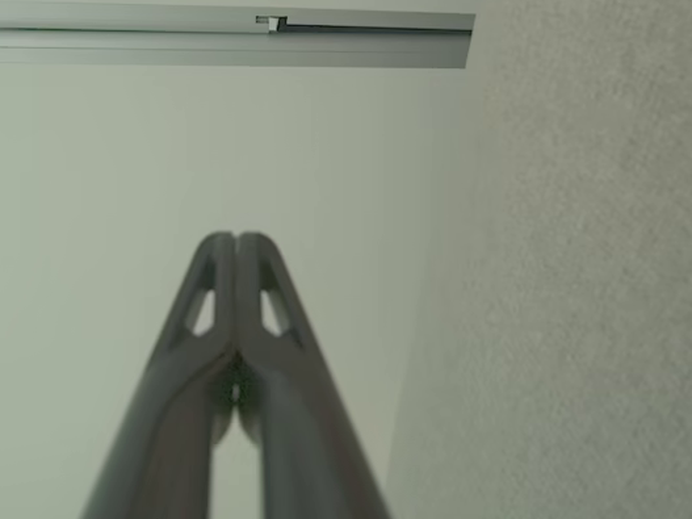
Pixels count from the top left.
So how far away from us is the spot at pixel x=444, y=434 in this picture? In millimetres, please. Close to 458 mm.
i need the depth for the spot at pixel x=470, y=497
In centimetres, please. Maybe 40.4 cm.
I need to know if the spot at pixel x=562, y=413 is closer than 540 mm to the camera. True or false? True
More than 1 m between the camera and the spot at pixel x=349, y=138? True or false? False
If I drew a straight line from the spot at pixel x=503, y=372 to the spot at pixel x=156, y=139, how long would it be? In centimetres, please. About 55.4 cm apart.
